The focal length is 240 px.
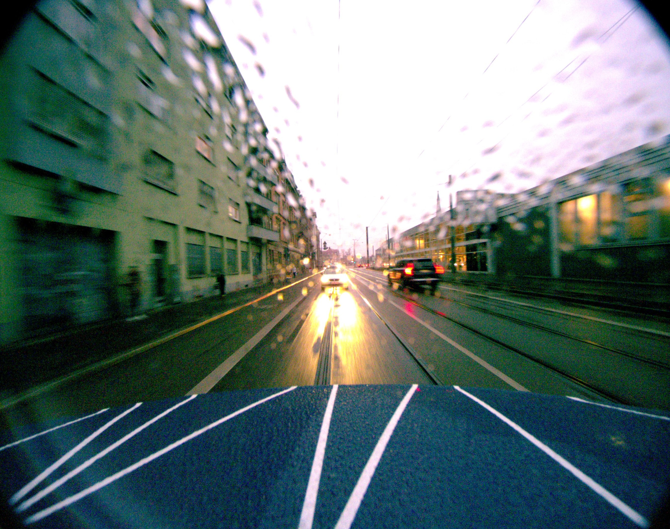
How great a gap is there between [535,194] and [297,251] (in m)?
32.6

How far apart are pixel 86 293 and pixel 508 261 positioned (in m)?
23.3

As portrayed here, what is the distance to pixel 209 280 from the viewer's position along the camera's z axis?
12796 millimetres

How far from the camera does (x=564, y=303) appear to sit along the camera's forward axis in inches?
316

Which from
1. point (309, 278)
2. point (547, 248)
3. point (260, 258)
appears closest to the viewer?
point (547, 248)

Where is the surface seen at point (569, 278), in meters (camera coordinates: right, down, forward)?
(13.17, 0.67, 13.29)

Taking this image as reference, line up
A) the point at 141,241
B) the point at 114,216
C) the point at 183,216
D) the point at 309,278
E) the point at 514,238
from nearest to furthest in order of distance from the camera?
the point at 114,216 → the point at 141,241 → the point at 183,216 → the point at 514,238 → the point at 309,278

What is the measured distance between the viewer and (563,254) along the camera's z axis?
13.5 metres

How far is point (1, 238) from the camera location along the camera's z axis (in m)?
4.93

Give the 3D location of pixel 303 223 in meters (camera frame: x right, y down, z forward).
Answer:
(-7.04, -9.38, 50.90)

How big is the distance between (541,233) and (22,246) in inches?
884

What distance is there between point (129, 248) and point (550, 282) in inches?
775

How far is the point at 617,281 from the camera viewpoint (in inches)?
433

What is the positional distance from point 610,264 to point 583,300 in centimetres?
528

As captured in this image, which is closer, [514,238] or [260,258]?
[514,238]

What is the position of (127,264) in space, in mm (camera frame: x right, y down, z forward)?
(-6960, -73, 7849)

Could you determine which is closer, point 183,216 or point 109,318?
point 109,318

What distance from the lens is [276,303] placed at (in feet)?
36.9

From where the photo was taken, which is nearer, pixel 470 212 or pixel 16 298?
pixel 16 298

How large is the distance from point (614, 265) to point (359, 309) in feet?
41.4

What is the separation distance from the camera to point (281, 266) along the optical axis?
96.0 ft

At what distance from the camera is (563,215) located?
44.6 ft

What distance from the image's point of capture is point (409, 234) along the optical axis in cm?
4165
